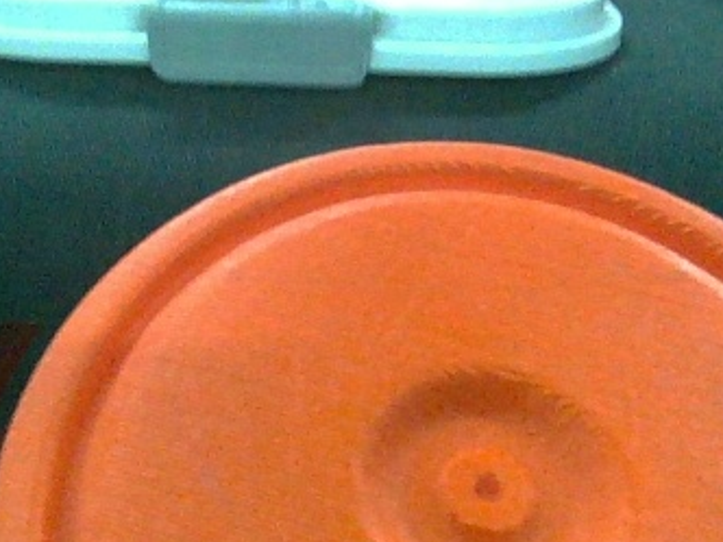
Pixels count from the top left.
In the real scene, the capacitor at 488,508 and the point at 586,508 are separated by 0.009 m, point to point.
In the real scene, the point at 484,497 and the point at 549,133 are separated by 0.199 m, point to point.
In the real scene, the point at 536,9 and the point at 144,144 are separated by 0.127 m, point to point.
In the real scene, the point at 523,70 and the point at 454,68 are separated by 0.021 m, point to point.
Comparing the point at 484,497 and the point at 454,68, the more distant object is the point at 454,68.
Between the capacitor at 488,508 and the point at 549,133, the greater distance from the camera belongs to the point at 549,133.
